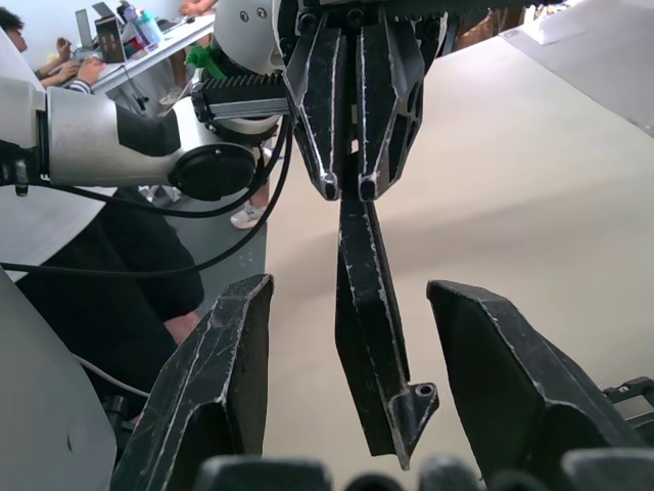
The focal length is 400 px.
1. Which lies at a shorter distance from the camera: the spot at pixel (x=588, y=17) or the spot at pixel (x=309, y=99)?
spot at pixel (x=309, y=99)
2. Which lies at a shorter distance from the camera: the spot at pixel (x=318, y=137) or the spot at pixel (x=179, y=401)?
spot at pixel (x=179, y=401)
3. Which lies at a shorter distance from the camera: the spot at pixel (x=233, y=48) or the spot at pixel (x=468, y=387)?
spot at pixel (x=468, y=387)
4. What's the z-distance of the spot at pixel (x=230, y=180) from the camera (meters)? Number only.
0.296
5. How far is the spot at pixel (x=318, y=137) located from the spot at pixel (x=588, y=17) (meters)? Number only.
0.723
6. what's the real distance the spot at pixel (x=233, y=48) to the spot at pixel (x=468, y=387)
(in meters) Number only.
0.205
